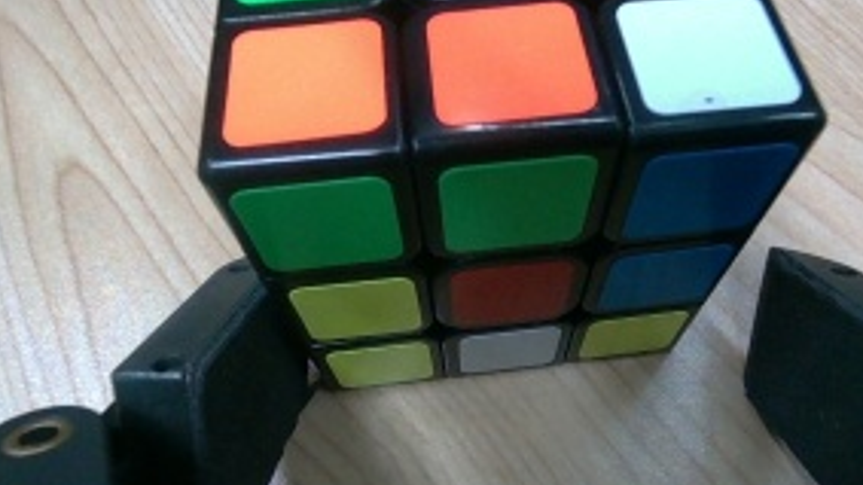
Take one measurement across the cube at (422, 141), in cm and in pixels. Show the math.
True span ≈ 5.0 cm
Endpoints: (202, 141), (812, 141)
Span in the image = 812 - 202 = 610 px
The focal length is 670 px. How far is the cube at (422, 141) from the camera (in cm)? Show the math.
Depth = focal length * true span / span in the image = 670 * 5.0 / 610 = 5.5 cm
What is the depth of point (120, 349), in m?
0.109
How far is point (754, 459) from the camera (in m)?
0.098
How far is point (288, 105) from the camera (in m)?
0.054
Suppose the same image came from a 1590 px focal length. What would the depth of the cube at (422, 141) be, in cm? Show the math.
Depth = focal length * true span / span in the image = 1590 * 5.0 / 610 = 13.0 cm
